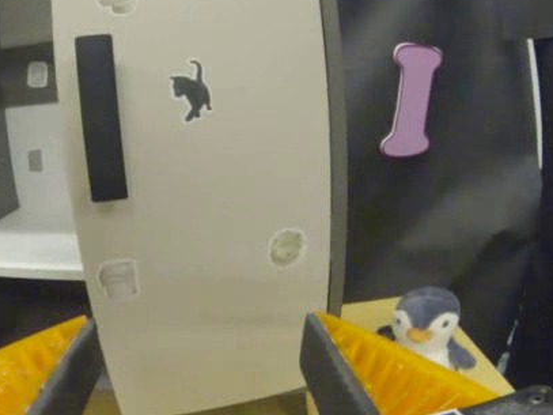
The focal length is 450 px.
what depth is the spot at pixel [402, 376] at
4.5 in

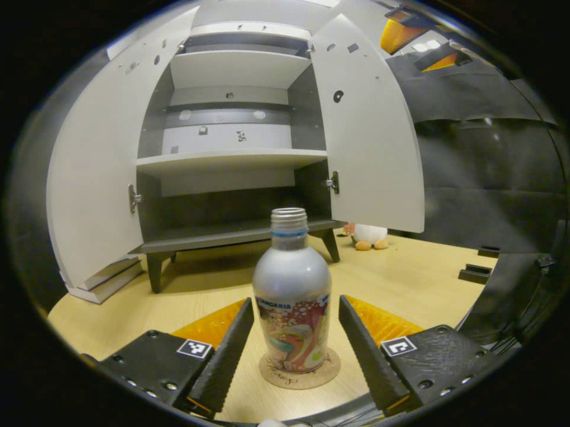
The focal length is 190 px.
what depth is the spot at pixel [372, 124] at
11.2 in

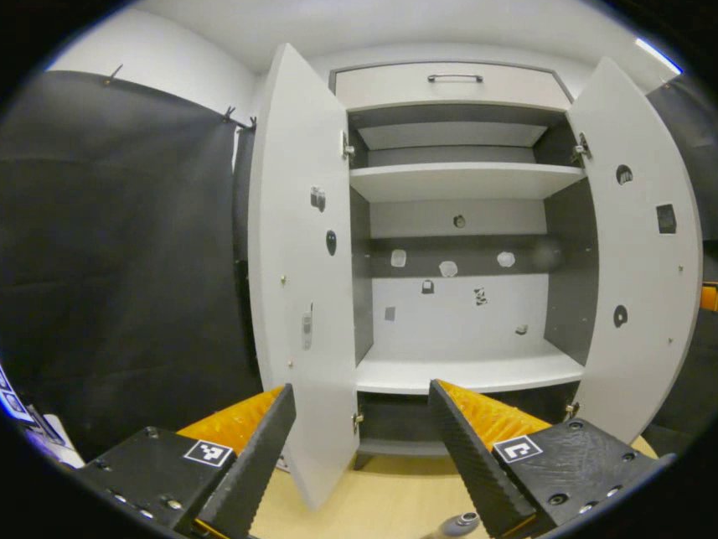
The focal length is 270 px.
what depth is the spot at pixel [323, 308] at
13.2 in

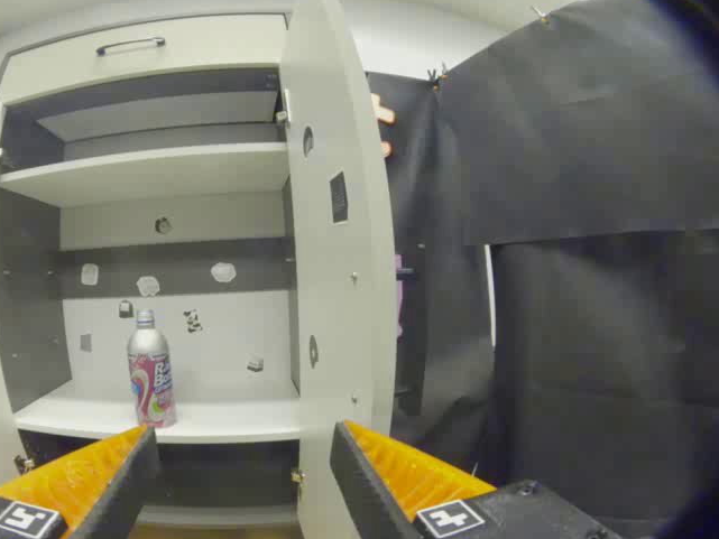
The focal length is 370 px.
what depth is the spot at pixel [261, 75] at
21.1 in

